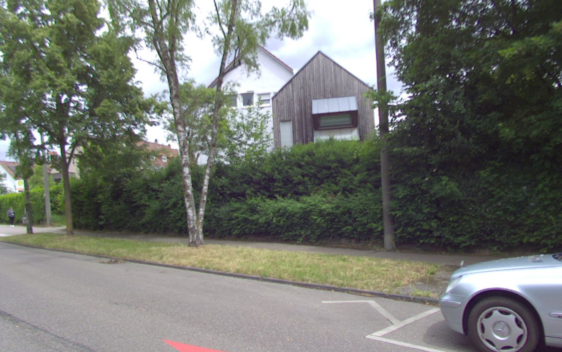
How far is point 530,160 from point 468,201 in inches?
65.8

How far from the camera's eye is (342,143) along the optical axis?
1539 cm

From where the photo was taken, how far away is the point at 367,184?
1338cm

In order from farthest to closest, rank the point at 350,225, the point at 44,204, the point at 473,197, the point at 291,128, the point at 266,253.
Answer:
the point at 44,204 > the point at 291,128 > the point at 350,225 > the point at 266,253 > the point at 473,197

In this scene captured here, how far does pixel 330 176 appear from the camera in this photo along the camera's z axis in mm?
14781

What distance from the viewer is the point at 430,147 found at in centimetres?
1125

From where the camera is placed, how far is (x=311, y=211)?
14352 millimetres

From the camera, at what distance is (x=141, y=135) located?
2293cm

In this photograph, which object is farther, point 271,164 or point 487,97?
point 271,164

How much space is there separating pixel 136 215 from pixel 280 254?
1347cm

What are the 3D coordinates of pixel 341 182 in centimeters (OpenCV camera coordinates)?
(194, 22, 1398)

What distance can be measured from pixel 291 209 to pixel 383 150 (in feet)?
13.8

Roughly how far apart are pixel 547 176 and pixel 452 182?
1.99 meters

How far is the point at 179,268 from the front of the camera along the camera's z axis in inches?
448

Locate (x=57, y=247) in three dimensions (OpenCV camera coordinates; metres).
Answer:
(-9.14, 2.85, 17.76)

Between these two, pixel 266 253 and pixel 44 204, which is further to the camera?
pixel 44 204

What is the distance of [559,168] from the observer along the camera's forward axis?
9669mm

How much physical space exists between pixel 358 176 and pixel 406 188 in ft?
8.31

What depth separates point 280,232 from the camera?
15.4 meters

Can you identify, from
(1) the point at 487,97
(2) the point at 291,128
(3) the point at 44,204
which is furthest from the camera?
(3) the point at 44,204

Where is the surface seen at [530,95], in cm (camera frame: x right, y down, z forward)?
(577, -178, 1024)

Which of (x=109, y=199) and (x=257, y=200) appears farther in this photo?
(x=109, y=199)

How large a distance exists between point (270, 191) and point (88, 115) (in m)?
10.6
